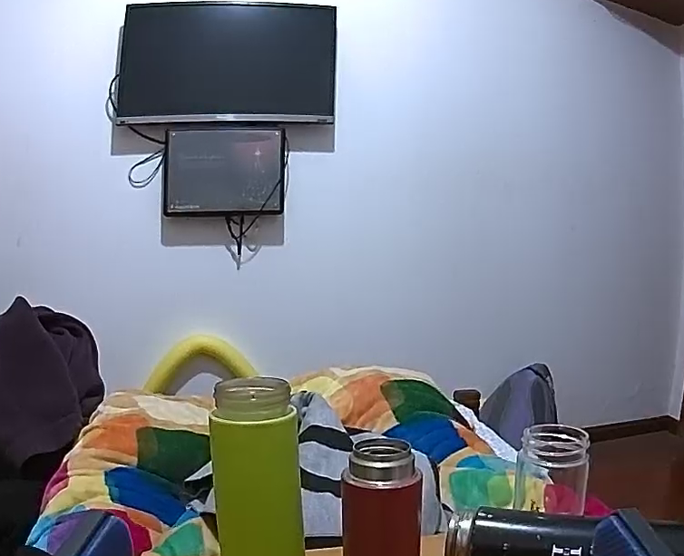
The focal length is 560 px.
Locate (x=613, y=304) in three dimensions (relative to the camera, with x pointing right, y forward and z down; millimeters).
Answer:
(1192, 2253, 88)

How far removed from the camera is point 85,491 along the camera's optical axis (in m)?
0.73

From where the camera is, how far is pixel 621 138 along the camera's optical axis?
7.248 feet

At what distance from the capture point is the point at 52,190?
1734 millimetres

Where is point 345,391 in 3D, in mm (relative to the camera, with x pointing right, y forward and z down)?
(6, 1171, 240)

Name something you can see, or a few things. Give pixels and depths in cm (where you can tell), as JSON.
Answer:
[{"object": "colourful quilt", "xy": [365, 424]}, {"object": "red flask", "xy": [383, 528], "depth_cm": 36.9}, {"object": "tall lime green bottle", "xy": [260, 501], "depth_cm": 35.1}, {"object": "clear glass jar", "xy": [553, 460]}]

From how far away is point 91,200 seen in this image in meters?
1.77

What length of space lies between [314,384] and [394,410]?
0.749ft

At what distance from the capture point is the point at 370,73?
1.95 meters

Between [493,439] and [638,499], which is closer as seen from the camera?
[493,439]

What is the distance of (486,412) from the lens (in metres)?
2.02

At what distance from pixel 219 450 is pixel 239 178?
155.3 cm

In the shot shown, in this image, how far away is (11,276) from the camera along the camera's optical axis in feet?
5.64

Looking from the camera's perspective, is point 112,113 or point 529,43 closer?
point 112,113

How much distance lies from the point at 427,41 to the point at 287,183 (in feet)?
2.54

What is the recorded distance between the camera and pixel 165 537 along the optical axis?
0.62m

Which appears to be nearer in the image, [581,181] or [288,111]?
[288,111]

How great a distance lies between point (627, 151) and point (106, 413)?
2277 mm
